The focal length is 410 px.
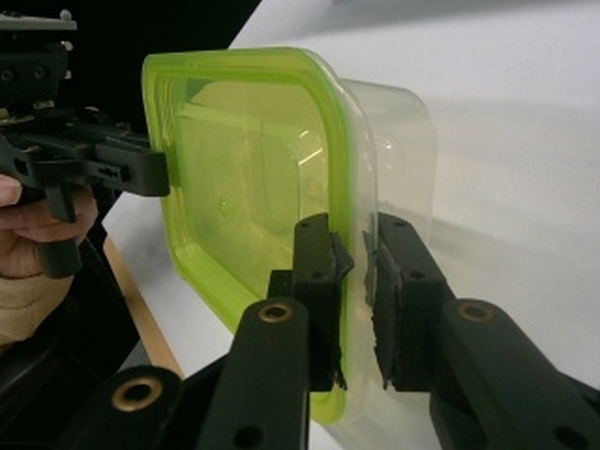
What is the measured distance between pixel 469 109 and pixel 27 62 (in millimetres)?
244

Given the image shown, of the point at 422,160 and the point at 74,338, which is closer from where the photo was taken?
the point at 422,160

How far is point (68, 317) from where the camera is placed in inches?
14.94

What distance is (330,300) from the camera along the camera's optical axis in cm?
7.2

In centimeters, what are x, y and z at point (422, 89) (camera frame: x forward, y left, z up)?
(22.0, -6.7, 7.4)

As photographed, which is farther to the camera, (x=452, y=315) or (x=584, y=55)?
(x=584, y=55)

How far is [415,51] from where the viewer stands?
0.24m

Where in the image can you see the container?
[246,160]

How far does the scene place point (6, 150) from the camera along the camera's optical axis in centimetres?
22.3

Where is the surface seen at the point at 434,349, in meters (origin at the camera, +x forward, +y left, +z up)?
(0.073, -0.024, -0.023)

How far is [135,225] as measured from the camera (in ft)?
1.35

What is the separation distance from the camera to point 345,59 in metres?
0.29

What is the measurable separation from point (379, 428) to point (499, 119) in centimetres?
13.8

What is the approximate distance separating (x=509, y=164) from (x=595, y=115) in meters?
0.03

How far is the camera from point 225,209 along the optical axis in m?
0.20

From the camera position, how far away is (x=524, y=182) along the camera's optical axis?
0.15 metres

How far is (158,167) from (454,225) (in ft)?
0.50

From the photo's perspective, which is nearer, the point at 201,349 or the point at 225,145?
the point at 225,145
